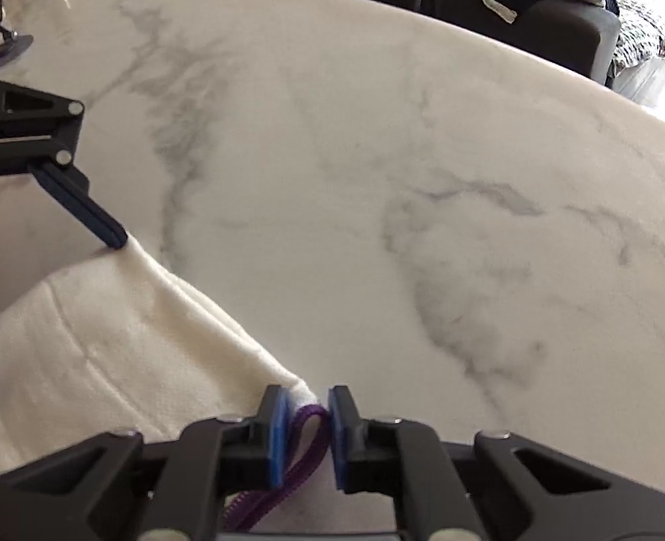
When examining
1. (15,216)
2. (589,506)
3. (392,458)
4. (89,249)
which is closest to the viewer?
(589,506)

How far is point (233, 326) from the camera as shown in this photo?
6.76 inches

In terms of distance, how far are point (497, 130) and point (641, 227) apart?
10.1 cm

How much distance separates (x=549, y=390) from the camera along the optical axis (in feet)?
0.564

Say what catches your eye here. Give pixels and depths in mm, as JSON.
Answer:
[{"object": "white marble table", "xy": [430, 166], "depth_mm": 253}]

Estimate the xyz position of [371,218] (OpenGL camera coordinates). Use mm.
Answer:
(18, 24, -232)

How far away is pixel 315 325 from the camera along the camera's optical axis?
0.197m

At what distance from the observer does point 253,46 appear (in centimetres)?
35.5

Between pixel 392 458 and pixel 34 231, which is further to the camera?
pixel 34 231

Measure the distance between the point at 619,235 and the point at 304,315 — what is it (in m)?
0.159

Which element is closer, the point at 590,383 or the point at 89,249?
the point at 590,383

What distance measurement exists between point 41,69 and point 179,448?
1.468 ft

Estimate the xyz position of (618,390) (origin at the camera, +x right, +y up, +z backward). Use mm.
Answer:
(113, -47, -168)

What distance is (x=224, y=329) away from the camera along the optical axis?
167mm

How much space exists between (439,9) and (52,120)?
88.6 cm

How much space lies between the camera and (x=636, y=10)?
128.0 cm

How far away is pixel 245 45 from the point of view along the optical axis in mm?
358

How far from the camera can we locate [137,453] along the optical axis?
0.080 meters
